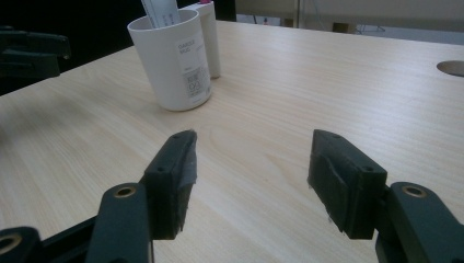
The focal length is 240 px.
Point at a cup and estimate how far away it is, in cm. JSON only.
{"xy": [170, 46], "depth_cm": 23.1}
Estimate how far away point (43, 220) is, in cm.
18.3
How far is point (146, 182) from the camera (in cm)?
7.0
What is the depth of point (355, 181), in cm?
7.0
